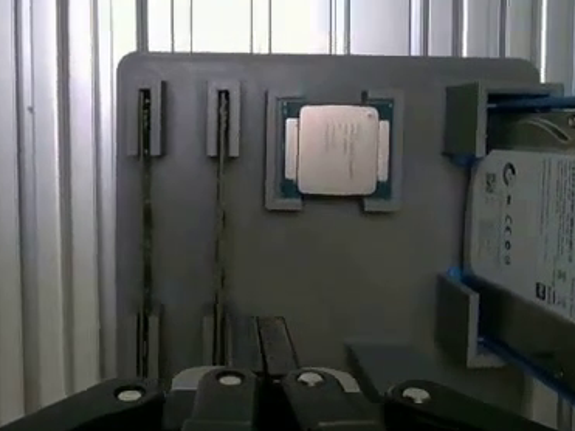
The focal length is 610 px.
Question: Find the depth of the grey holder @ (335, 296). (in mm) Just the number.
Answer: 315

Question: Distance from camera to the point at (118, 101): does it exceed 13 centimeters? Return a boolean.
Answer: true

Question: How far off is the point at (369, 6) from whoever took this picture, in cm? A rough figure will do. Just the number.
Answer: 30

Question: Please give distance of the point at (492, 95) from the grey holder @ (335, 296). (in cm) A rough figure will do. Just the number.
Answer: 12

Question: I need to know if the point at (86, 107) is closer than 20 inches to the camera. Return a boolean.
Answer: true

